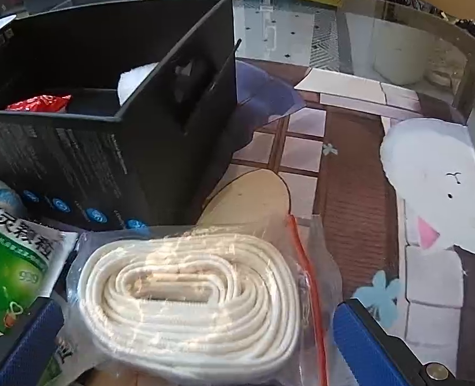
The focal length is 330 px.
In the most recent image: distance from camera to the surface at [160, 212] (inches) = 4.9
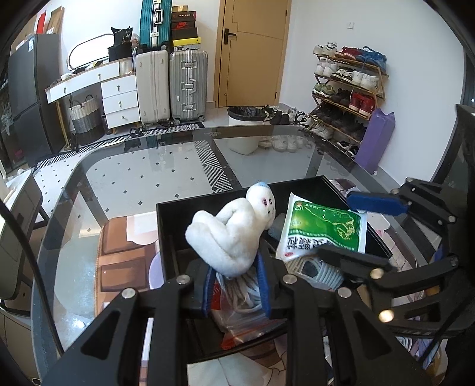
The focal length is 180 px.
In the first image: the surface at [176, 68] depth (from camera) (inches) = 4.5
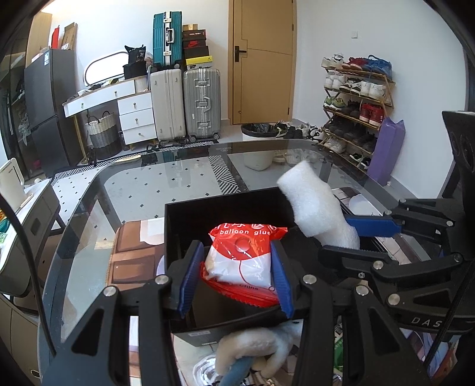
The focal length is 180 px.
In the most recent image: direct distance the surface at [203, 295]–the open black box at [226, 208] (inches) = 3.5
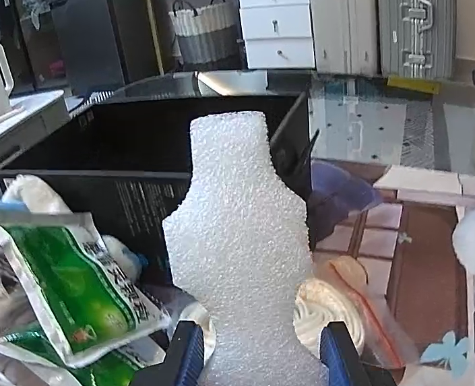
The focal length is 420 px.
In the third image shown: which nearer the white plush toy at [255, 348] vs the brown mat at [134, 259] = white plush toy
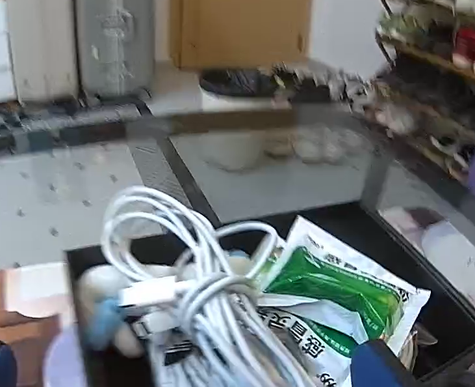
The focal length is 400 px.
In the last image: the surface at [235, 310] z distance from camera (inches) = 5.4
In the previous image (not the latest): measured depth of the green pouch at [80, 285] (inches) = 6.5
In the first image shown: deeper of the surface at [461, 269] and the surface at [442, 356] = surface at [461, 269]
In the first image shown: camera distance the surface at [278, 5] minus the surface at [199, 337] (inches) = 10.9
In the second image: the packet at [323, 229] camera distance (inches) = 5.3
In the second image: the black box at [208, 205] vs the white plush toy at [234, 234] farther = black box
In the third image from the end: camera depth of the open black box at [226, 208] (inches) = 7.1
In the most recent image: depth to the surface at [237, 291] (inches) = 5.7
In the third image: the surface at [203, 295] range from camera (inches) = 6.0
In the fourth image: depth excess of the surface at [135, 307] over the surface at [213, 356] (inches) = 2.9
